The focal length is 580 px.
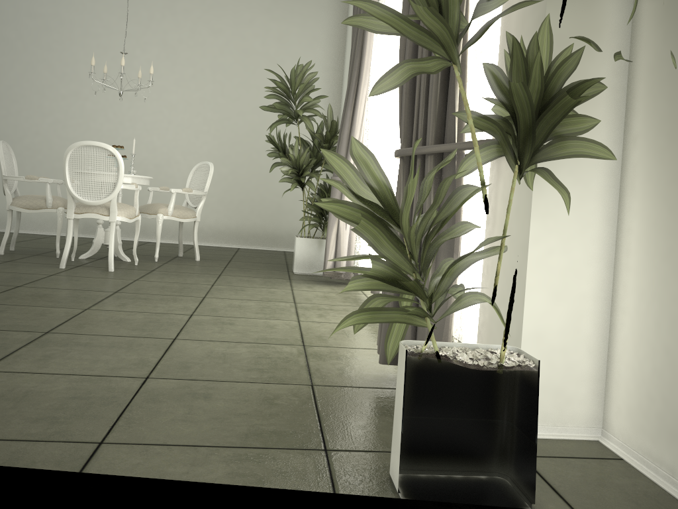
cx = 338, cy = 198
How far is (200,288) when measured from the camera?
4343 mm

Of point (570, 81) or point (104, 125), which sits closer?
point (570, 81)

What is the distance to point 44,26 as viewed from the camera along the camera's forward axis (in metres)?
7.84

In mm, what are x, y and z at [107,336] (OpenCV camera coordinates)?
(-1085, 643, 2742)

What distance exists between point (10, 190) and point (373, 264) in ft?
17.4

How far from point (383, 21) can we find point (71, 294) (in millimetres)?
2950

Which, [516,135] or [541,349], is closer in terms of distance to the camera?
[516,135]

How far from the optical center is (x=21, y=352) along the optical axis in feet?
7.78

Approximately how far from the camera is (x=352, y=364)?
2.59 m

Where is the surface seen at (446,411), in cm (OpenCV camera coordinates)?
(29, 57, 157)

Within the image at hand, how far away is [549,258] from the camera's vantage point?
192 centimetres

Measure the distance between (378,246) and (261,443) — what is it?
2.23 ft

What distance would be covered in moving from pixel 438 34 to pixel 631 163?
80cm

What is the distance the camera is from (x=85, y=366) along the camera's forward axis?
225 centimetres

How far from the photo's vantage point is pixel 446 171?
89.4 inches

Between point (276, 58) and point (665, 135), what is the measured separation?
6937mm

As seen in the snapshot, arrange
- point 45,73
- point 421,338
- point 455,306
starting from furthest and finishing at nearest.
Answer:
point 45,73 > point 421,338 > point 455,306

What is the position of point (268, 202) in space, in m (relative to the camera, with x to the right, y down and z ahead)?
(-0.99, 0.05, 8.17)

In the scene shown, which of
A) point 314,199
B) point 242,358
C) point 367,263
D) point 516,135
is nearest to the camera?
point 516,135

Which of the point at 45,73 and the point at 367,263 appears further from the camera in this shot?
the point at 45,73

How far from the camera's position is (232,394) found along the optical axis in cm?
207

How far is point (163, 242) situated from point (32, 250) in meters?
2.20

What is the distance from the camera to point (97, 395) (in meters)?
1.96
